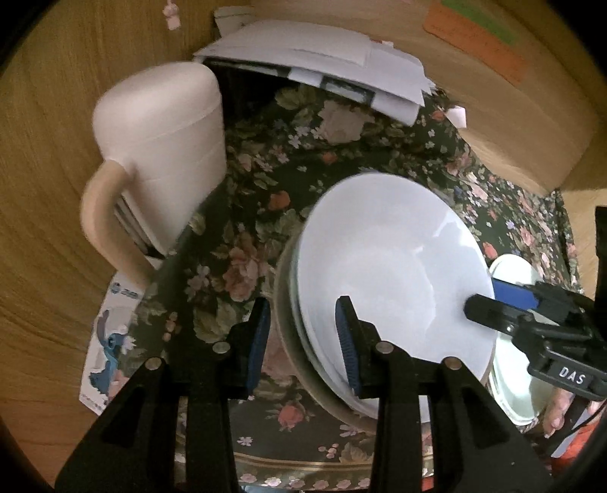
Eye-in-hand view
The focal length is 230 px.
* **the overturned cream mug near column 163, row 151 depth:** 3.7 inches
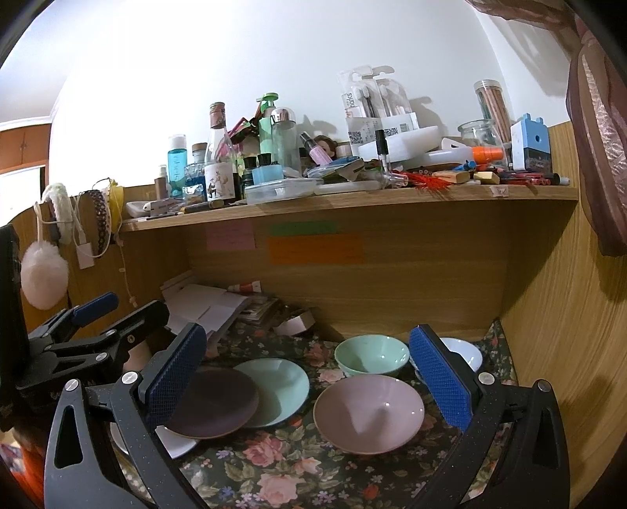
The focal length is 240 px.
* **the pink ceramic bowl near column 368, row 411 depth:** 12.9 inches
